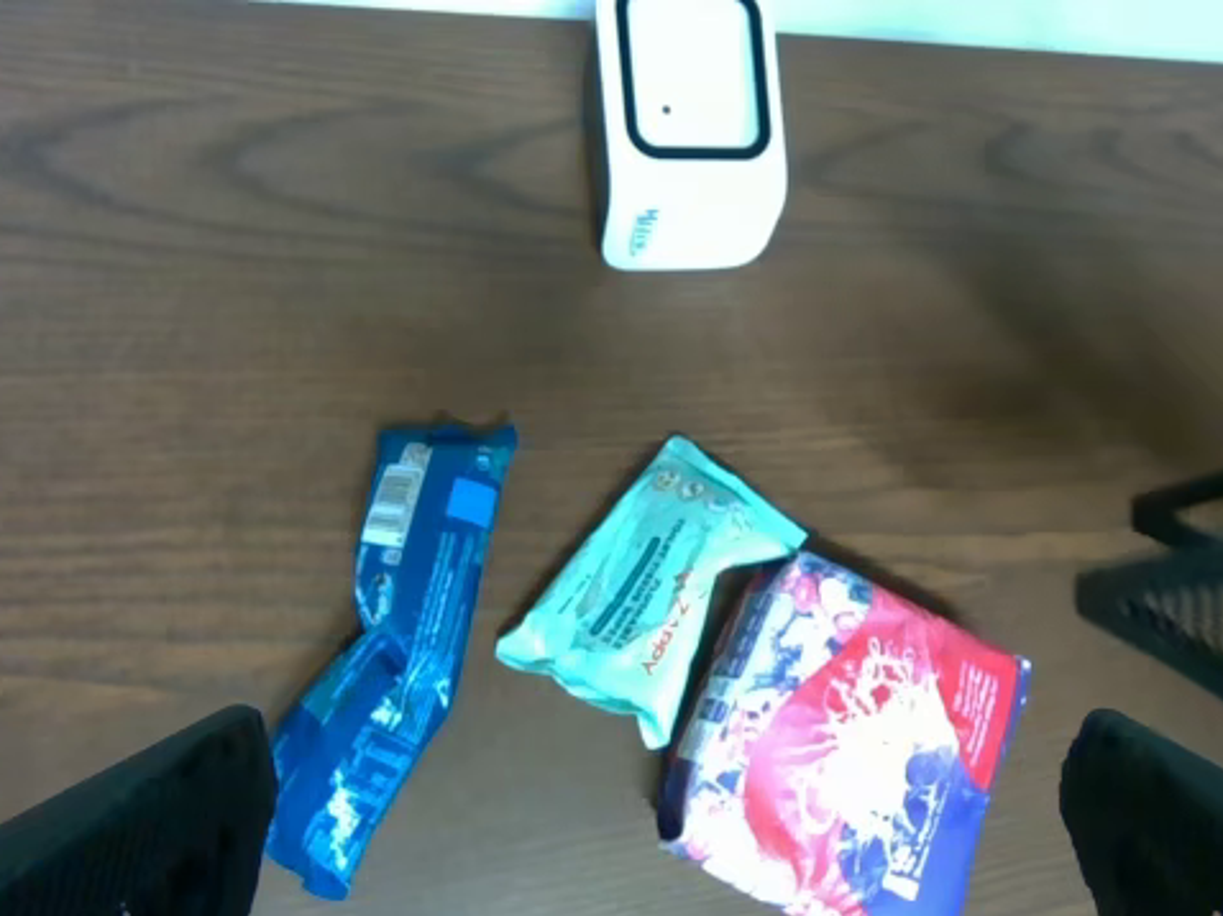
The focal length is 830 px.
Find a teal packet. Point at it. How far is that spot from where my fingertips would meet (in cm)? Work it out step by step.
Where the fingertips would meet: pixel (656, 756), depth ~ 9.5 cm
Teal packet: pixel (610, 630), depth ~ 34.7 cm
Forward = object depth - fingertip depth = 34.7 - 9.5 = 25.2 cm
Right of the fingertips ~ -2.2 cm
Down from the fingertips ~ 3.6 cm
Distance = sqrt(forward**2 + right**2 + down**2) = sqrt(25.2**2 + (-2.2)**2 + 3.6**2) = 25.6 cm
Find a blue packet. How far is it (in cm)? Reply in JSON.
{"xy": [364, 720], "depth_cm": 30.8}
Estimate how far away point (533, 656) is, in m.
0.357
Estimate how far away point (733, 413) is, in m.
0.422
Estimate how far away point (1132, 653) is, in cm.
43.3
